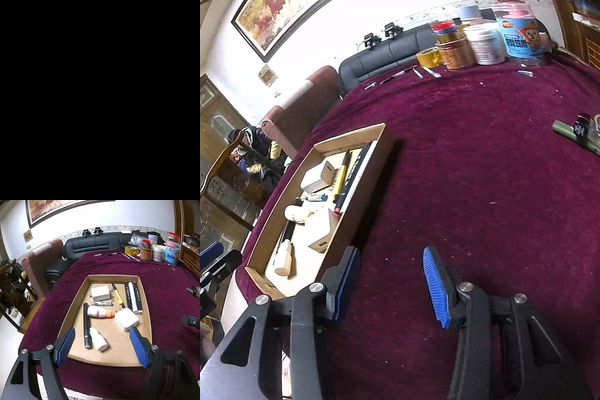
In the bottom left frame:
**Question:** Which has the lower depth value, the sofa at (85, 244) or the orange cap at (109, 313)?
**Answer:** the orange cap

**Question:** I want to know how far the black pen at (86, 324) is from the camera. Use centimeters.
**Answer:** 23.5 centimeters

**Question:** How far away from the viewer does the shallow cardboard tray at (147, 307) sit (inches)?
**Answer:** 8.8 inches

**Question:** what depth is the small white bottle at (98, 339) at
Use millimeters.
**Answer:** 196 millimeters

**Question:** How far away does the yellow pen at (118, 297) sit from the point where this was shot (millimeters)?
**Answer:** 297 millimeters

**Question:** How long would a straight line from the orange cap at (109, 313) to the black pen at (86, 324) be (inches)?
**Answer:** 2.6 inches

